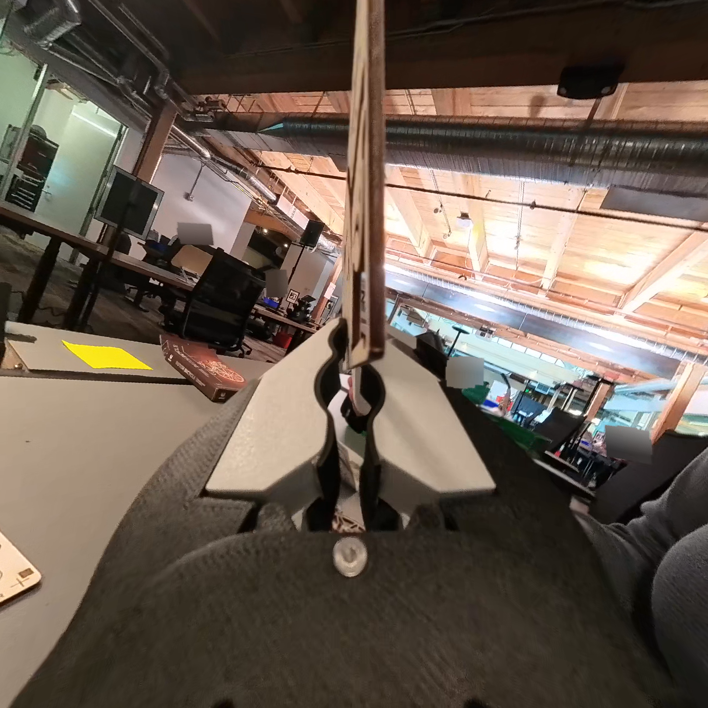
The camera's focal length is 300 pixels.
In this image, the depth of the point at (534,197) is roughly 3.77 m.
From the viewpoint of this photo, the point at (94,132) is 4.59 m away.
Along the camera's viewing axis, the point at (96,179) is 4.74 m out.
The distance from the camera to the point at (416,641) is 0.04 m.
